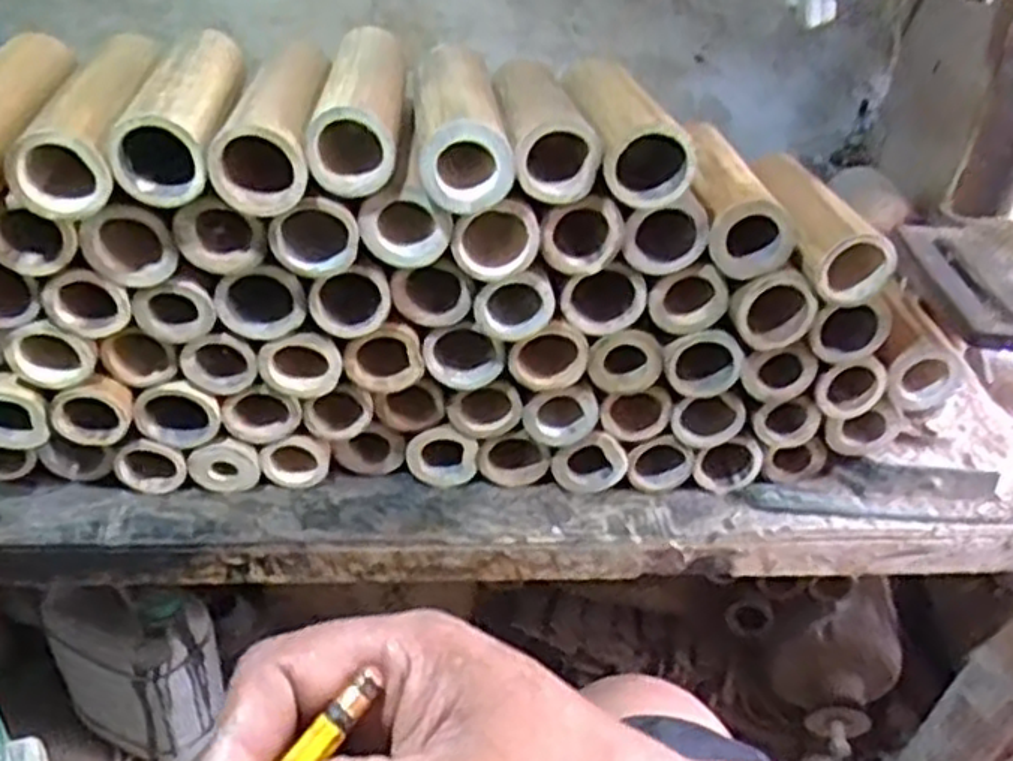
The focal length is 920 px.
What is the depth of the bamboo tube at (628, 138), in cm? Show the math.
Endpoints: (593, 58), (659, 208)
Actual size ≈ 11.0 cm
Size in pixels = √((659 − 593)² + (208 − 58)²) = 164 px
Distance = focal length × actual size / size in pixels = 920 × 11.0 / 164 = 61.7 cm
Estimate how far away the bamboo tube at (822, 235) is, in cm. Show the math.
Endpoints: (751, 164), (879, 291)
Actual size ≈ 12.9 cm
Size in pixels = √((879 − 751)² + (291 − 164)²) = 180 px
Distance = focal length × actual size / size in pixels = 920 × 12.9 / 180 = 65.9 cm
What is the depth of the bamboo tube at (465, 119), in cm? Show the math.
Endpoints: (451, 44), (471, 214)
Actual size ≈ 11.3 cm
Size in pixels = √((471 − 451)² + (214 − 44)²) = 171 px
Distance = focal length × actual size / size in pixels = 920 × 11.3 / 171 = 60.8 cm
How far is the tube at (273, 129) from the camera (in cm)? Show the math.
Endpoints: (294, 43), (263, 218)
Actual size ≈ 11.5 cm
Size in pixels = √((294 − 263)² + (218 − 43)²) = 178 px
Distance = focal length × actual size / size in pixels = 920 × 11.5 / 178 = 59.4 cm
